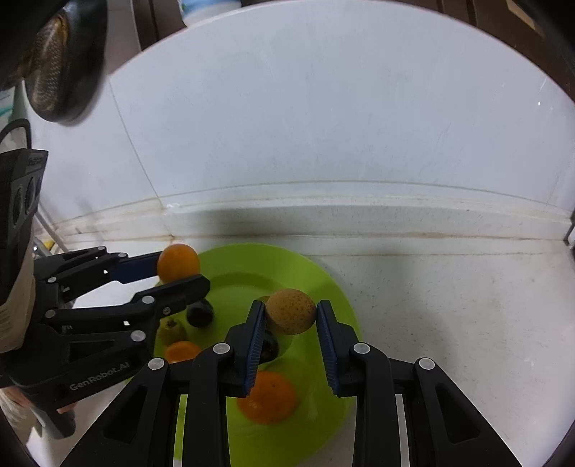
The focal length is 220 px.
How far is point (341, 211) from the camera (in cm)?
22.6
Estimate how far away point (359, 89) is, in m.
0.142
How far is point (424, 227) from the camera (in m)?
0.221
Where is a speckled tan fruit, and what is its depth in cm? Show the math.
Location: (291, 310)
Edge pixels: (284, 289), (295, 335)
Size in the image = sqrt((295 - 284)^2 + (335 - 289)^2) = 47 px
Physical size: about 2.4 cm
Depth = focal length * physical size / size in the image = 220 * 2.4 / 47 = 11.2 cm
